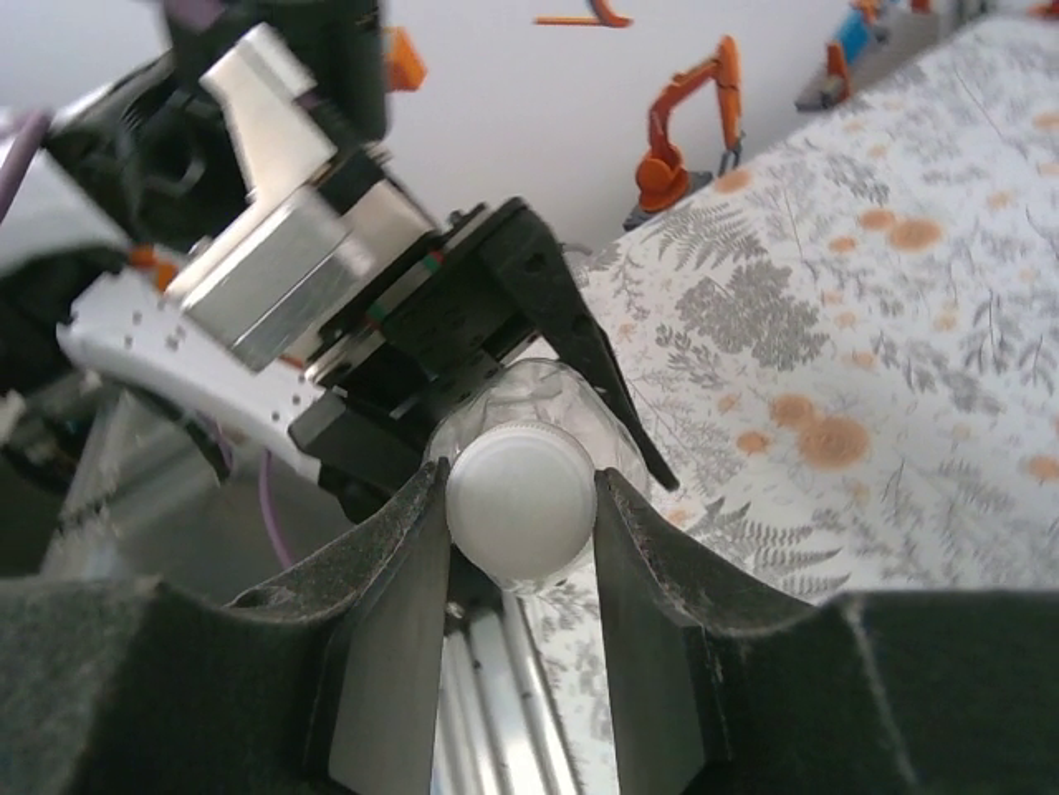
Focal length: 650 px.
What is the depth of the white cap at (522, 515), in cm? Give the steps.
Physical size ≈ 3.4 cm
Endpoints: (522, 423), (522, 580)
Size in the image = 580 - 423 = 157 px
Distance from the camera = focal length × physical size / size in the image = 650 × 3.4 / 157 = 14.1 cm
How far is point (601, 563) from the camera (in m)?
0.13
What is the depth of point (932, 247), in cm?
53.3
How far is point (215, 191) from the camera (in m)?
0.25
